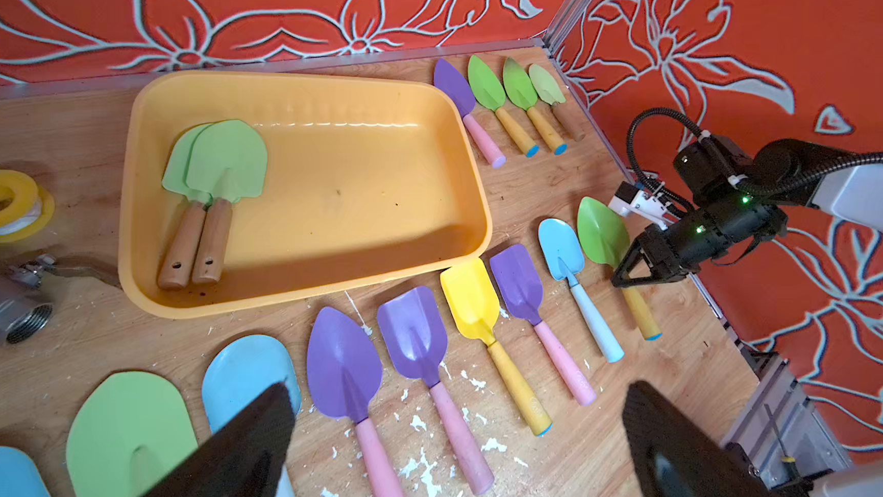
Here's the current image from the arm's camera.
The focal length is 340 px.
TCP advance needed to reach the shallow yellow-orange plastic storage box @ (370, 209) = 336 mm
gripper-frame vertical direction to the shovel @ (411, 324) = Down
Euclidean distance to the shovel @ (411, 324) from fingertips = 310 mm
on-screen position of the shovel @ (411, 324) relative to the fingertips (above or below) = Above
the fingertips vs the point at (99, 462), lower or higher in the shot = Higher
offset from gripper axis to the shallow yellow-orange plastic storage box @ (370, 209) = Left 112 mm, then down 120 mm
